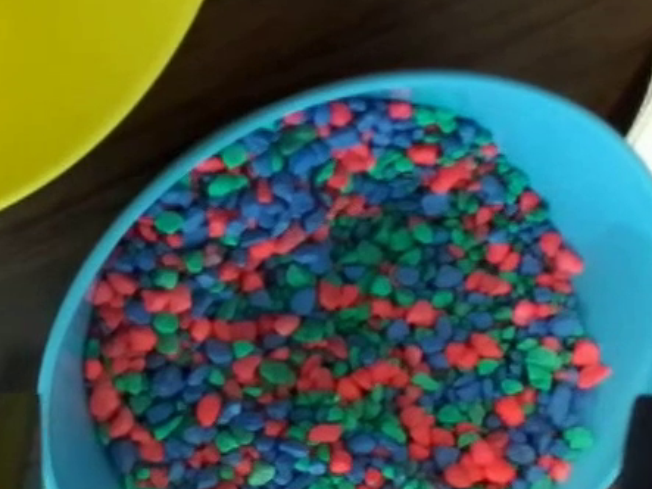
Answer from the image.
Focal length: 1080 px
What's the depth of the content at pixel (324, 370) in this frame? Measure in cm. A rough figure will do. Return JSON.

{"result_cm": 32}

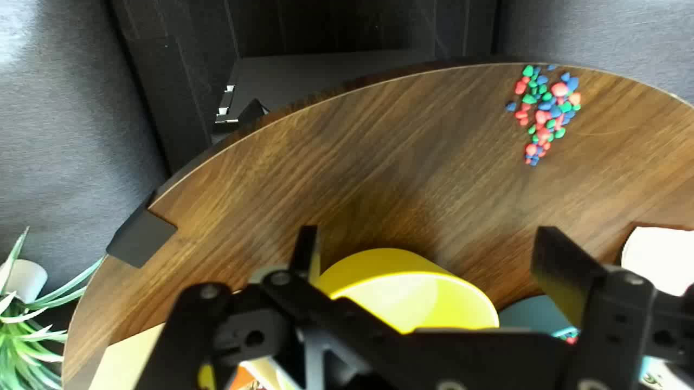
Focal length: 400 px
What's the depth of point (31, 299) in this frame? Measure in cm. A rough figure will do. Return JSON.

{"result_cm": 93}

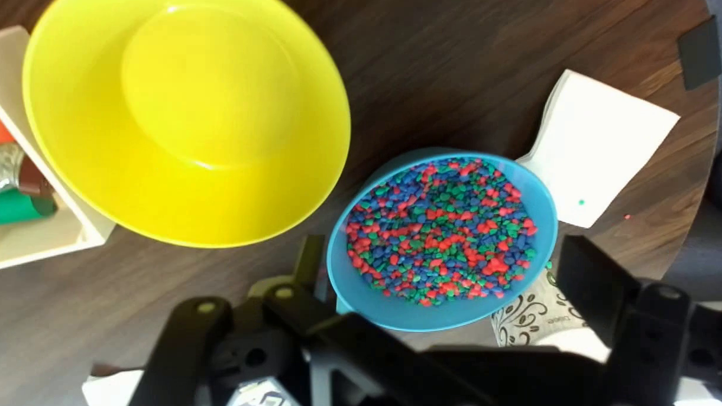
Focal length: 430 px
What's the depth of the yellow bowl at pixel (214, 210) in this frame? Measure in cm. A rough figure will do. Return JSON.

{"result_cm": 31}

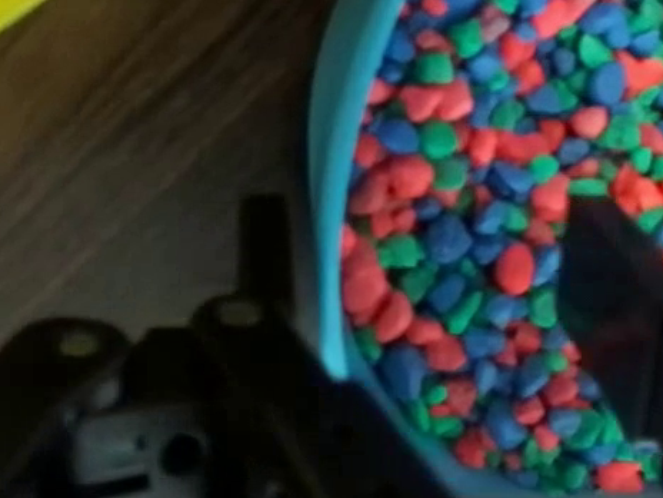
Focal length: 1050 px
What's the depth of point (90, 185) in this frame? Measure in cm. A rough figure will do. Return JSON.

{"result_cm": 20}

